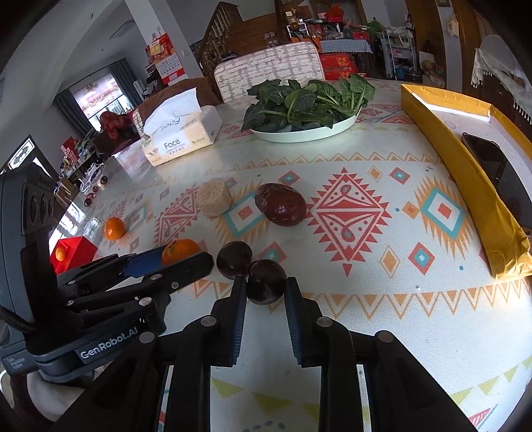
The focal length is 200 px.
Can I get the width of the large dark red oval fruit at (281, 204)? Report lengths in m.
0.031 m
How broad is the beige round cake? Report lengths in m.
0.033 m
how far away is the dark round fruit at (266, 281) from the large dark red oval fruit at (281, 204)
Report lengths in m.
0.059 m
What depth would a depth sensor at the camera report for the large dark red oval fruit at (281, 204)? Report lengths in m.
0.148 m
Of the beige round cake and the dark round fruit at (266, 281), which one is farther from the camera?
The beige round cake
